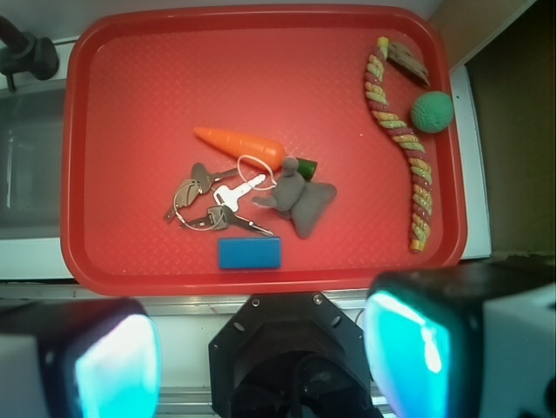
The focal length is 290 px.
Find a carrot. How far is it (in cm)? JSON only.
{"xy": [244, 146], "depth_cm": 30.5}
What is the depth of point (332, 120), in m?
0.324
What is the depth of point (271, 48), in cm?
32.7
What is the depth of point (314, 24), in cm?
32.8
